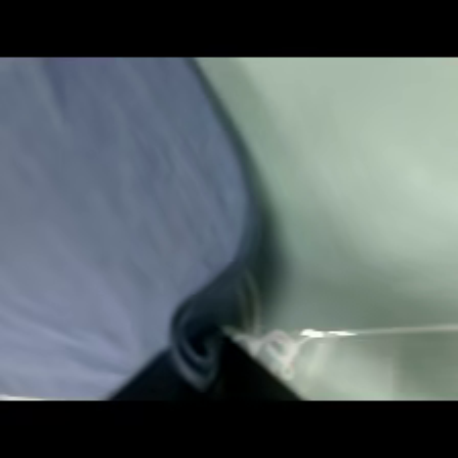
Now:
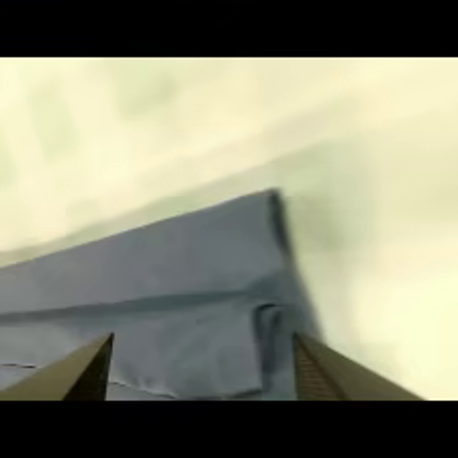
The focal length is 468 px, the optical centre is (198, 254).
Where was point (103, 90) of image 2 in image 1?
out of view
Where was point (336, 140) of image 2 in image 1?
out of view
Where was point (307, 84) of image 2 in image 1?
out of view
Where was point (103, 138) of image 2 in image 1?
out of view
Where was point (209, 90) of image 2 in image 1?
out of view
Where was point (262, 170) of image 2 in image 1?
out of view
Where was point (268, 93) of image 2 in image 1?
out of view
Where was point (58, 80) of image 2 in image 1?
out of view
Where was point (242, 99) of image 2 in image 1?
out of view
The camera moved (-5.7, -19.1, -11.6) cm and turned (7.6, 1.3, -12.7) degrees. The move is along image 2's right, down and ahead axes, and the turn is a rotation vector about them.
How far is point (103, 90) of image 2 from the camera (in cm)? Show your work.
Same point in image 1: out of view, so can't triangulate
Estimated depth ≈ 23.3 cm
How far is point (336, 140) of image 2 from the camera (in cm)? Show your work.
Same point in image 1: out of view, so can't triangulate
Estimated depth ≈ 16.9 cm
